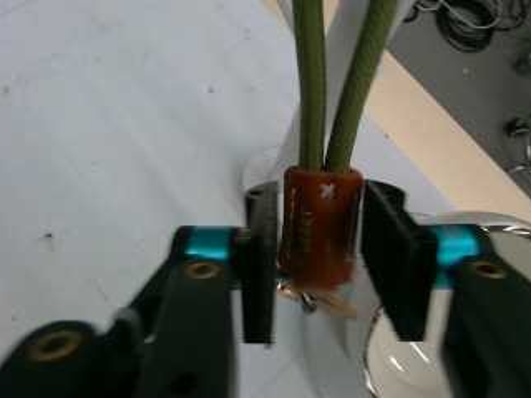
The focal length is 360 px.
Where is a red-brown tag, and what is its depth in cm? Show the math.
Location: (321, 193)
Edges: (315, 293), (324, 170)
Apparent size = √((324 - 315)² + (293 - 170)²) = 123 px
Real size ≈ 3.3 cm
Distance from the camera = focal length × real size / apparent size = 360 × 3.3 / 123 = 9.7 cm
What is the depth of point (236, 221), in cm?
25.8
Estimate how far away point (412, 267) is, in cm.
7.4
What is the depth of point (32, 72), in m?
0.263
